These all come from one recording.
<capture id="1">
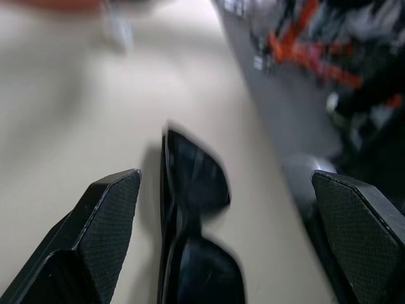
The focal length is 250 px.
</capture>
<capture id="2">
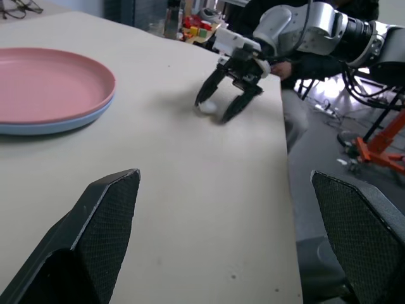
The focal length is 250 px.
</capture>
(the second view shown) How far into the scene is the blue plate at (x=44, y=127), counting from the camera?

About 24.9cm

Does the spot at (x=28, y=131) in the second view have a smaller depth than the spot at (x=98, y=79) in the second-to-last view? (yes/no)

No

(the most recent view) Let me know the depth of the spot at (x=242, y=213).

About 25.6cm

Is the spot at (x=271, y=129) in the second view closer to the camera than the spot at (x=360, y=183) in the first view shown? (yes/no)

No

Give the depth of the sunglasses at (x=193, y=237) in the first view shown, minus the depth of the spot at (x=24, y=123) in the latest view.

-10.6cm

